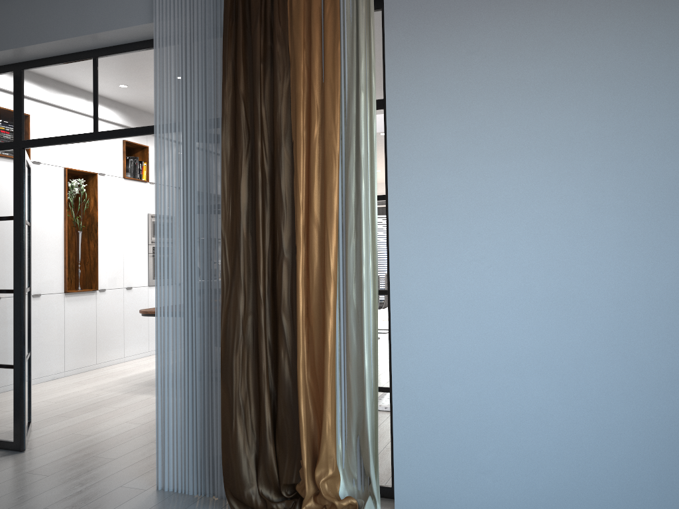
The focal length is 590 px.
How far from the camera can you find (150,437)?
14.2 ft

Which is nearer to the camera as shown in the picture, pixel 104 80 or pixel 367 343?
pixel 367 343

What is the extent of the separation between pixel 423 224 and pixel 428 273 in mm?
242

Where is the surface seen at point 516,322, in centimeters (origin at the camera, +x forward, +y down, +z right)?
(273, 39, 82)

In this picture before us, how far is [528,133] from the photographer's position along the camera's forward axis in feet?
8.96

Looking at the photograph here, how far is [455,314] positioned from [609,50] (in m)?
1.38

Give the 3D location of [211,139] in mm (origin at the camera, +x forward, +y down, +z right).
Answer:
(3285, -557, -717)

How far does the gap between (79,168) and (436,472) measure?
5793 mm

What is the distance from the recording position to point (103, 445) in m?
4.14

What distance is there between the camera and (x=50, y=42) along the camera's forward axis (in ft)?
12.3

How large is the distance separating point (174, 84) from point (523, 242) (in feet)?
6.95

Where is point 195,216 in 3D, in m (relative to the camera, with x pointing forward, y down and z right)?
(3.28, -0.13, -0.80)

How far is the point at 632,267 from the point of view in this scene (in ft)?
8.42

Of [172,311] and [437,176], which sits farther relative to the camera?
[172,311]

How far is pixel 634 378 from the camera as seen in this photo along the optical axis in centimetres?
255

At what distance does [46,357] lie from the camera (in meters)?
6.44

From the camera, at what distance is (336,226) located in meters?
2.93

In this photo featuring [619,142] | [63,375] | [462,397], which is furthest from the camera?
[63,375]

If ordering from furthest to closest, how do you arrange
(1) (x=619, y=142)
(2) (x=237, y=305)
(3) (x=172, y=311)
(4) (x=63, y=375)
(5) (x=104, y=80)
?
(4) (x=63, y=375), (5) (x=104, y=80), (3) (x=172, y=311), (2) (x=237, y=305), (1) (x=619, y=142)

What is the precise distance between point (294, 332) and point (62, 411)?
3209 millimetres

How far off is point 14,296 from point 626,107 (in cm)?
395

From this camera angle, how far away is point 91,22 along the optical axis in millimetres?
3642

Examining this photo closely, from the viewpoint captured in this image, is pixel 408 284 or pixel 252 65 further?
pixel 252 65
